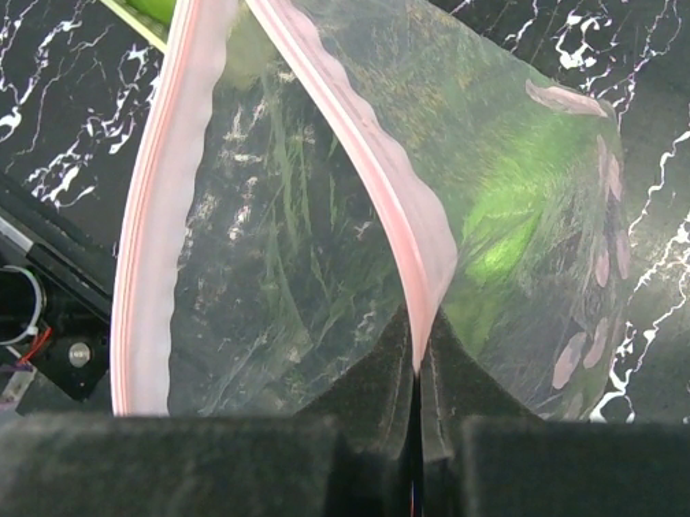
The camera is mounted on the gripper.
- the point at (638, 58) depth (centimetres): 38.2
- depth reading for the point at (682, 201) (centimetres): 36.7
- spatial distance the point at (92, 47) to the point at (555, 22) (centimetres): 39.9
